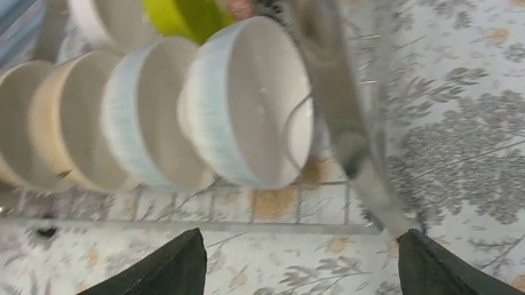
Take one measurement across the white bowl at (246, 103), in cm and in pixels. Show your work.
Physical size ≈ 10.8 cm
Edges: (245, 20), (245, 185)
Size in the image = 185 - 20 = 165 px
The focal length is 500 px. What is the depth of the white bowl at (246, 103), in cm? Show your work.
Depth = focal length * physical size / size in the image = 500 * 10.8 / 165 = 32.7 cm
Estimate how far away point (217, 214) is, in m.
0.448
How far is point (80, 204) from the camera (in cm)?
51.3
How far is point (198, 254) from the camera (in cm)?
13.9
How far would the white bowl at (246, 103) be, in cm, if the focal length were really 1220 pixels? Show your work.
Depth = focal length * physical size / size in the image = 1220 * 10.8 / 165 = 79.9 cm
